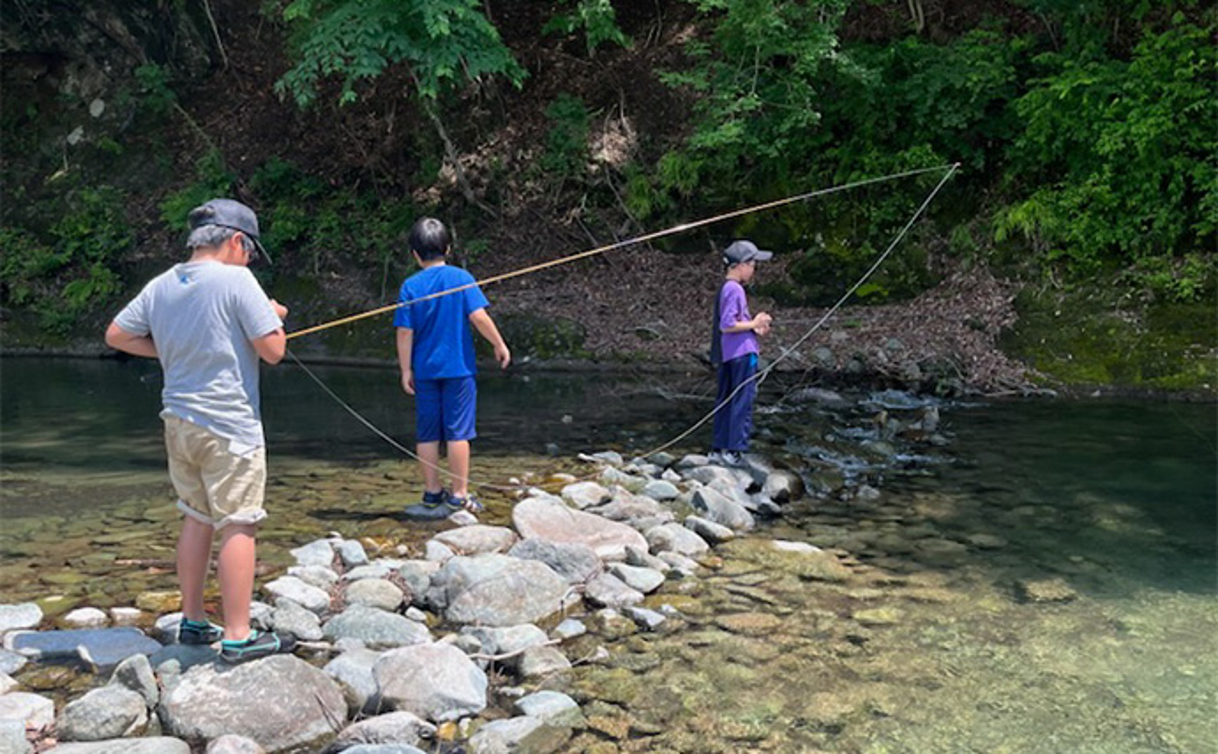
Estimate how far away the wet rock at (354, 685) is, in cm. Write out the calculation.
Opposite edges: (354, 649), (354, 713)
Real size ≈ 24.8 cm
Size in the image = 713 - 649 = 64 px
Focal length ≈ 1010 px
Distance from the camera = focal length · real size / size in the image = 1010 · 24.8 / 64 = 391.4 cm
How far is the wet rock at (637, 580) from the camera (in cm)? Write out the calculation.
Opposite edges: (609, 570), (664, 581)
Real size ≈ 28.5 cm
Size in the image = √((664 - 609)² + (581 - 570)²) = 56 px
Distance from the camera = focal length · real size / size in the image = 1010 · 28.5 / 56 = 514.0 cm
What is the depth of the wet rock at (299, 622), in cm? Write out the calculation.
Opposite edges: (272, 612), (322, 631)
Real size ≈ 23.2 cm
Size in the image = √((322 - 272)² + (631 - 612)²) = 53 px
Distance from the camera = focal length · real size / size in the image = 1010 · 23.2 / 53 = 442.1 cm
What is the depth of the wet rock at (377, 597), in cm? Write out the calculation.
Opposite edges: (343, 589), (404, 599)
Real size ≈ 29.1 cm
Size in the image = √((404 - 343)² + (599 - 589)²) = 62 px
Distance from the camera = focal length · real size / size in the image = 1010 · 29.1 / 62 = 474.0 cm
